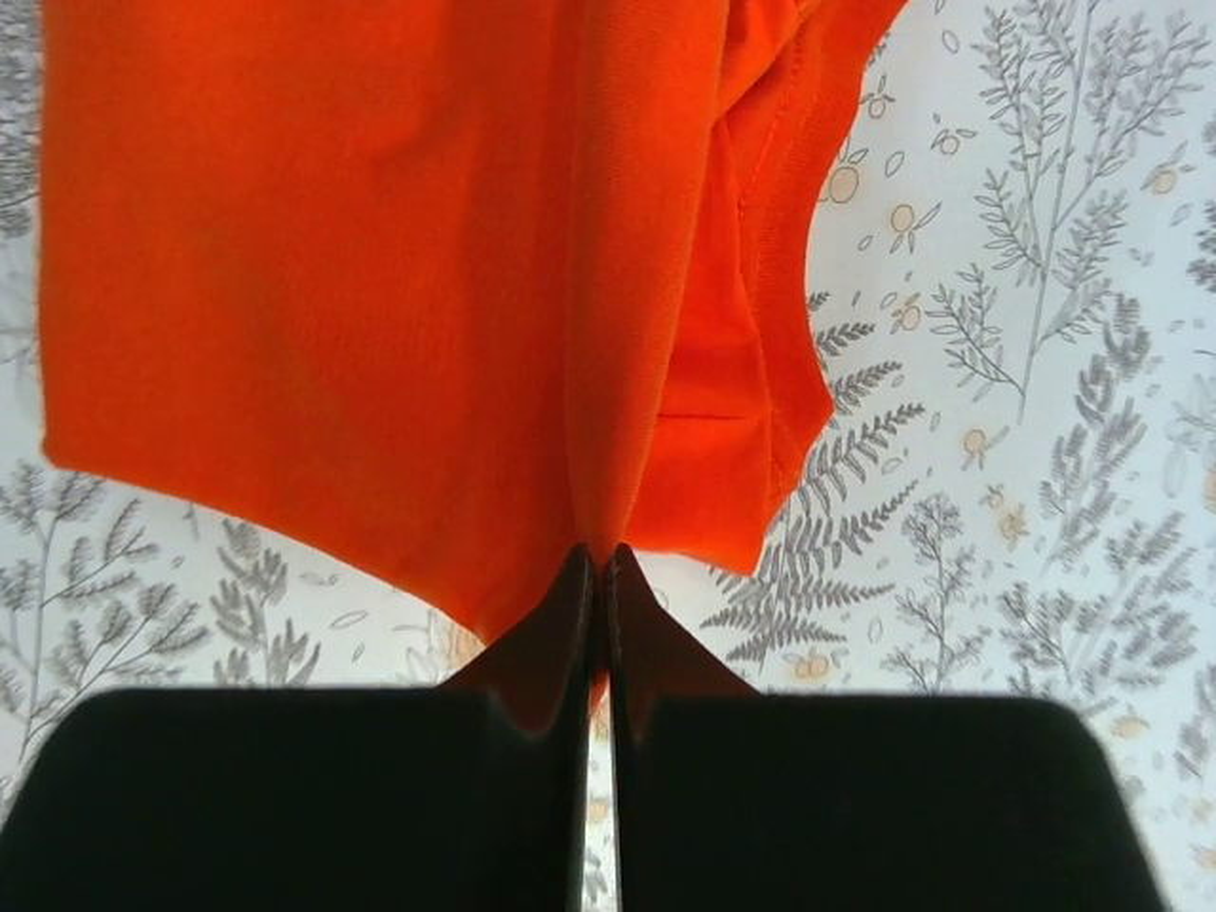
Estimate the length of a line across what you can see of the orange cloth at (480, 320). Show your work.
Actual span: about 21.6 cm
Edge pixels: (42, 320), (806, 320)
Span in the image = 806 - 42 = 764 px
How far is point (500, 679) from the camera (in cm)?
8.2
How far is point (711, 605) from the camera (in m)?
0.282
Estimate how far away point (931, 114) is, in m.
0.237
